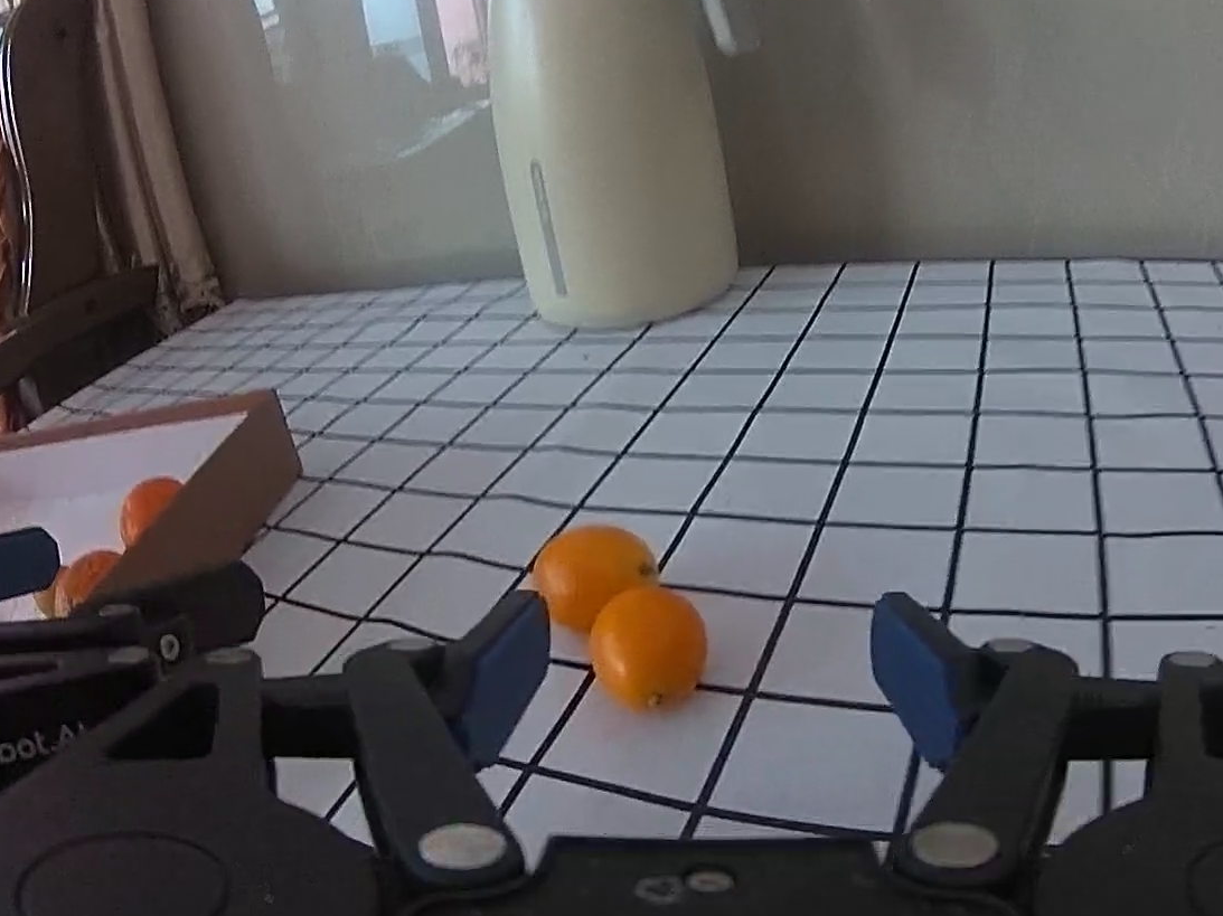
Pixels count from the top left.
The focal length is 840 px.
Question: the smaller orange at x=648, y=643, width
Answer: 3.0 centimetres wide.

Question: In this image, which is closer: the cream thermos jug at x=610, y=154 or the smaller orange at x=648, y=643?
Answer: The smaller orange is nearer the lens.

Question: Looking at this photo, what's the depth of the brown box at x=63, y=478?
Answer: That's 37.5 centimetres.

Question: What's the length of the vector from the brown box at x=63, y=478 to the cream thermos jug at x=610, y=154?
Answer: I get 37.1 centimetres.

